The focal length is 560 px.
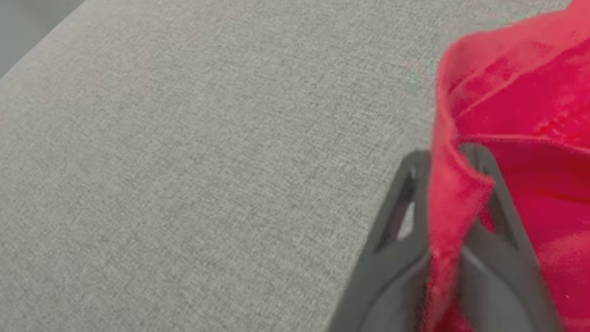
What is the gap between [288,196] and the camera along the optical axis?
0.238 m

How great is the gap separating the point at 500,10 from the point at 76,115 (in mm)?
269

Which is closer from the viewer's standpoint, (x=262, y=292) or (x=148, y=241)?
(x=262, y=292)

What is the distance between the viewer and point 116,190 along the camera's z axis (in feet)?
1.020

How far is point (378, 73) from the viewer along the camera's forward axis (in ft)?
0.830

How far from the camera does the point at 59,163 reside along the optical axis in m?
0.359

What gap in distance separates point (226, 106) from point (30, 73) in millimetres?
245

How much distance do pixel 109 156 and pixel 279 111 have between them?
108 millimetres

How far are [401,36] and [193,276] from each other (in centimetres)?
13.7

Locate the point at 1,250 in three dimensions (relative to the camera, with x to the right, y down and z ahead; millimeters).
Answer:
(-149, 42, 341)

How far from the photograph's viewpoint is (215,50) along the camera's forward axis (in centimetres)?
34.2

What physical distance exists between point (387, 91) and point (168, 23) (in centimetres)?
20.9

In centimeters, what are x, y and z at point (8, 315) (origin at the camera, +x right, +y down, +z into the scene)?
(-12.9, 6.8, 30.5)

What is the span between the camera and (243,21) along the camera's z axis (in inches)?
13.71

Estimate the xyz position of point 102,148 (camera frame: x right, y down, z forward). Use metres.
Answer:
(-0.102, -0.011, 0.341)

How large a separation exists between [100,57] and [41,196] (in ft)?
0.386

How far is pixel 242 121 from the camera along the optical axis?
0.286 m

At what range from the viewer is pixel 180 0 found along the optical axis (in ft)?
1.354

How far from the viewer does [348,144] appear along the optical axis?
0.776 feet
